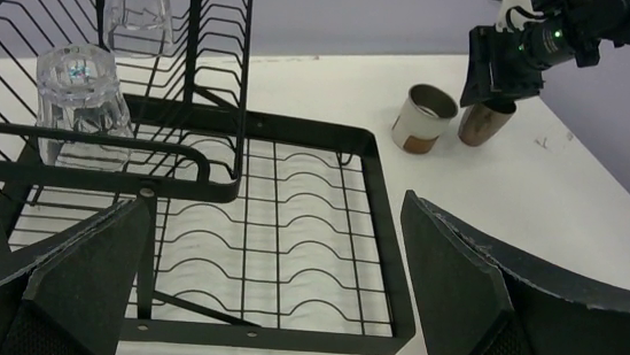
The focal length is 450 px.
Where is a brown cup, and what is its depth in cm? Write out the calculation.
Pixel: (482, 122)
Endpoints: (471, 105), (497, 131)
Size in pixels = √((497 - 471)² + (131 - 105)²) = 37 px
Actual size ≈ 5.8 cm
Depth = focal length · actual size / size in pixels = 450 · 5.8 / 37 = 70.5 cm
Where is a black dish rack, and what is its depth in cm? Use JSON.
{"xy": [272, 252], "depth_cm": 49.8}
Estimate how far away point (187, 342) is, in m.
0.409
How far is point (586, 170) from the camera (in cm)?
76.8
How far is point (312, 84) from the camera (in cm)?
75.6
